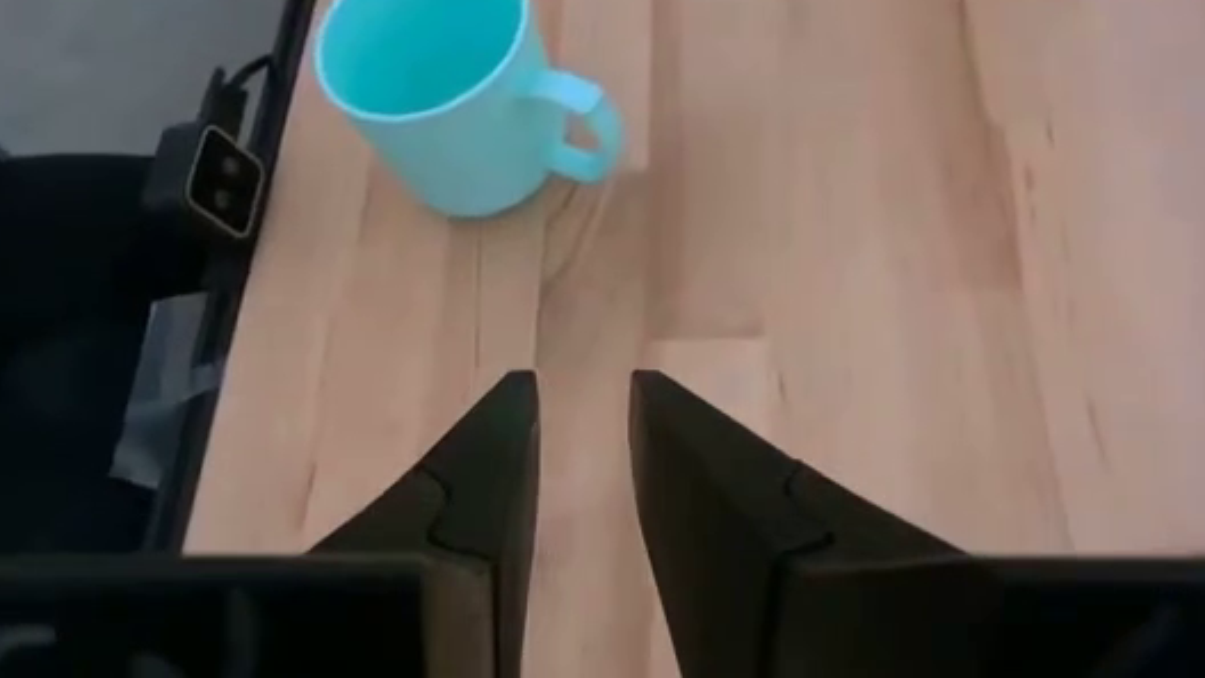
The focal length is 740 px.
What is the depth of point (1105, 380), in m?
0.253
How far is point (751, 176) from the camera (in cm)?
31.7
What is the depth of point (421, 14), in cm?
31.0
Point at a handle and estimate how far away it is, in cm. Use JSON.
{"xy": [562, 87], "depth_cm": 26.3}
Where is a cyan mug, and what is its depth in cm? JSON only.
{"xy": [434, 74], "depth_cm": 32.9}
